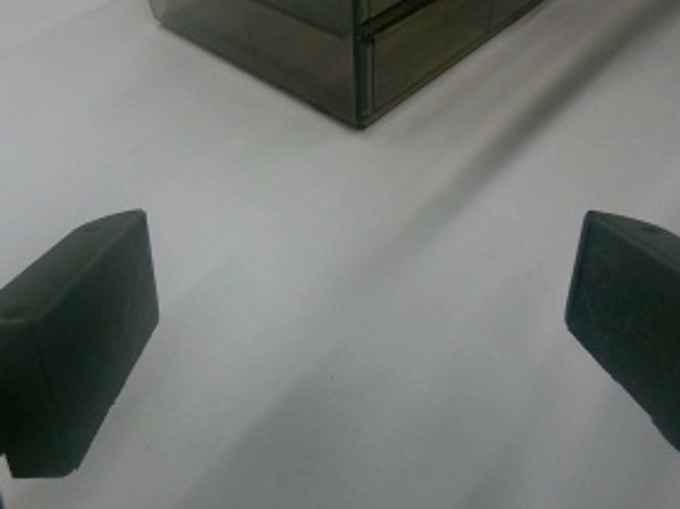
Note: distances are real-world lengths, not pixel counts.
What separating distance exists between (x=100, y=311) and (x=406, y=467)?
0.234ft

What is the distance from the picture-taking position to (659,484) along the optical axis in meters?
0.105

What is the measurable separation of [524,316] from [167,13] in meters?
0.201

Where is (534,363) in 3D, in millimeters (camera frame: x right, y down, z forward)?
(46, 26, 123)

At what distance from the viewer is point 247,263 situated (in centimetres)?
14.7

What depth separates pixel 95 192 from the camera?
17.0 cm

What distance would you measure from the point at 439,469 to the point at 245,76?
168 mm

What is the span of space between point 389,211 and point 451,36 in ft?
0.268

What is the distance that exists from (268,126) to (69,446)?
144 millimetres

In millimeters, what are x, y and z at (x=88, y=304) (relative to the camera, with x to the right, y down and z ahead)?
(-34, 7, 69)

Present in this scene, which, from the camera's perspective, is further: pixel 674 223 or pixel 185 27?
pixel 185 27

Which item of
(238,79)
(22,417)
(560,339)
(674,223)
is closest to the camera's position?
(22,417)

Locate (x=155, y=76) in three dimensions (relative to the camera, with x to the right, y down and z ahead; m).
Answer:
(-0.079, -0.076, 0.214)

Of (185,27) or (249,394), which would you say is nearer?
(249,394)

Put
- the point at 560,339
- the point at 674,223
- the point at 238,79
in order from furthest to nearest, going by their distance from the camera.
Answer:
the point at 238,79
the point at 674,223
the point at 560,339

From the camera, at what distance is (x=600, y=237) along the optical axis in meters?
0.079

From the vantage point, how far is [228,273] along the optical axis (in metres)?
0.145

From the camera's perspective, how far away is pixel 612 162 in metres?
0.167

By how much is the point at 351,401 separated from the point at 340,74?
0.351 feet

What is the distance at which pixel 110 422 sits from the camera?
4.63 inches

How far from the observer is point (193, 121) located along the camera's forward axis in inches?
7.58

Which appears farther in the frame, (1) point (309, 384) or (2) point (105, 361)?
(1) point (309, 384)

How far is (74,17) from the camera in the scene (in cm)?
25.6
